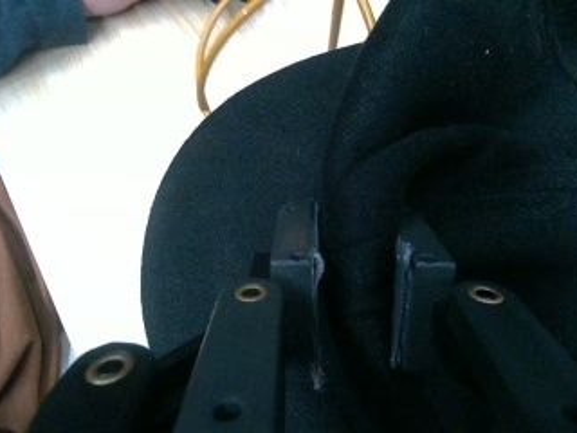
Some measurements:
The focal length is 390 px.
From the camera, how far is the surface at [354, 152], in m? 0.092
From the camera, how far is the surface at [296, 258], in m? 0.082
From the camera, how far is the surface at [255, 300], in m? 0.073
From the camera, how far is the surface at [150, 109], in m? 0.423
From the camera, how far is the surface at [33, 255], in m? 0.412
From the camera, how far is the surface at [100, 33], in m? 0.440
